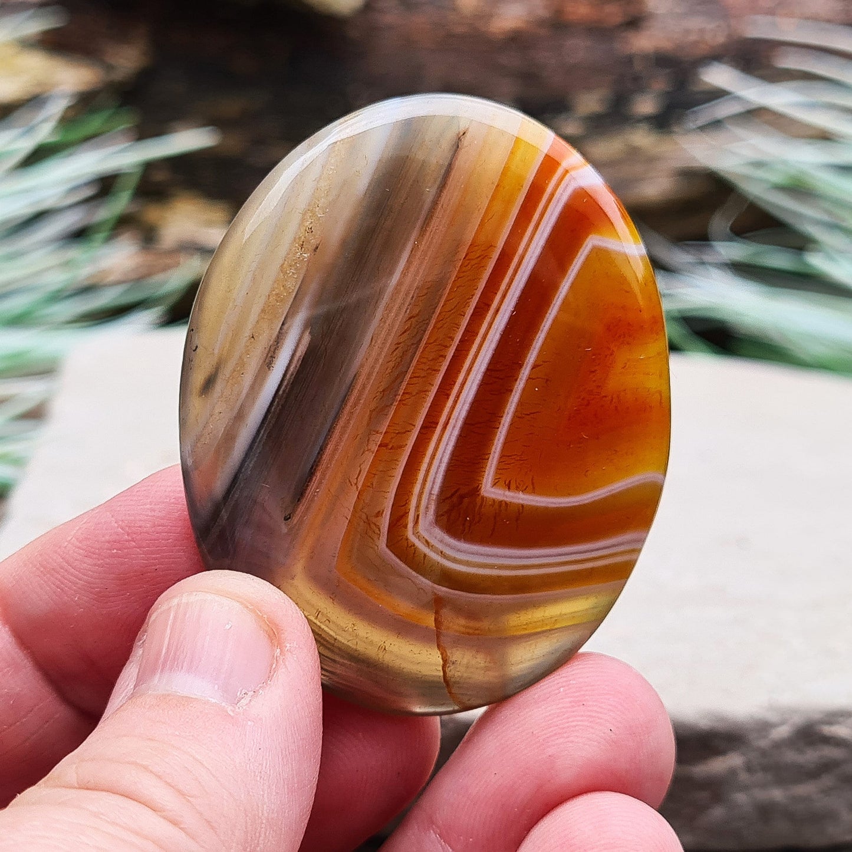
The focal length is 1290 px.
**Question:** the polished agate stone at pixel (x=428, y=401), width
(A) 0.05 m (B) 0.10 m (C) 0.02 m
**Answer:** (A)

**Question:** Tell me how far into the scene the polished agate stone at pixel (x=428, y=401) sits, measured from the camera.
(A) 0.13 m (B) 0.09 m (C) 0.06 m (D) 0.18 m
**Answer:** (A)

